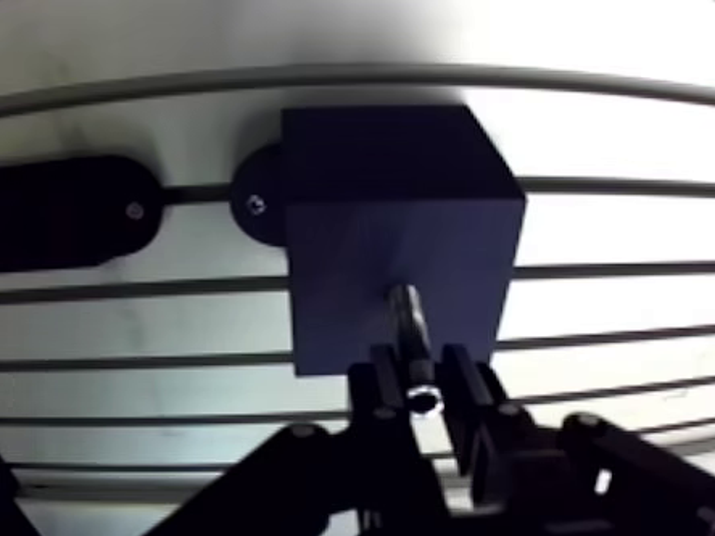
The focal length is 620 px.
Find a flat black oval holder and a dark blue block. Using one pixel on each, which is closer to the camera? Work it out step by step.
Flat black oval holder: pixel (49, 211), depth: about 23.7 cm
Dark blue block: pixel (395, 226), depth: about 18.4 cm
Depths: 18.4 < 23.7
Closer to the camera: dark blue block
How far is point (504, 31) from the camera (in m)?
0.208
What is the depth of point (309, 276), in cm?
19.5
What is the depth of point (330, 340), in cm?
21.4
